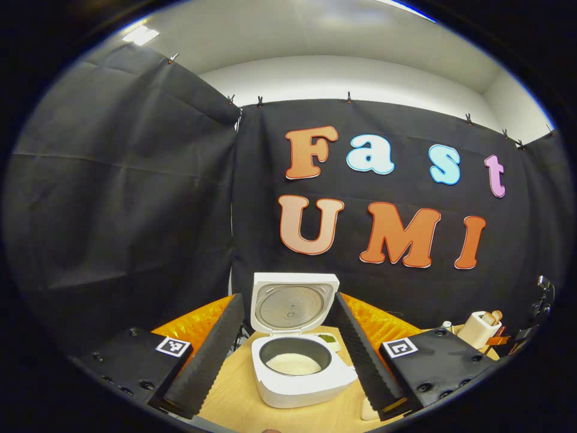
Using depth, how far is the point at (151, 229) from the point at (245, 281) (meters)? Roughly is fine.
0.64 meters
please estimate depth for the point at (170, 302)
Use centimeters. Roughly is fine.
62 centimeters
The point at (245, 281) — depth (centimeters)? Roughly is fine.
103 centimeters
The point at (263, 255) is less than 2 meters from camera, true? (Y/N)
Y
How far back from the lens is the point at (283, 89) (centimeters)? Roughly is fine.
100 centimeters
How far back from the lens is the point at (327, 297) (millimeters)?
496 millimeters
